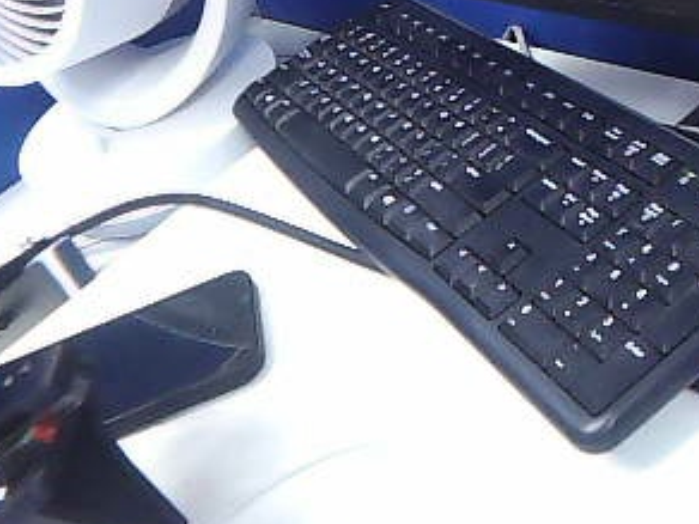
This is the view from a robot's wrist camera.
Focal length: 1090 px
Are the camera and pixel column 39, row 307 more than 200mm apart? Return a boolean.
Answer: True
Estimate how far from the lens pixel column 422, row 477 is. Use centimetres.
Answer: Looks like 49.0cm.
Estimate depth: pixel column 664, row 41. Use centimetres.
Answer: About 61.9cm from the camera.
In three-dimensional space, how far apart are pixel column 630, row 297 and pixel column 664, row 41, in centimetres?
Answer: The distance is about 22.2cm.
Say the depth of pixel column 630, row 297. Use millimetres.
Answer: About 465mm.
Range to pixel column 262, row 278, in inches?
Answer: Estimated at 25.2in.
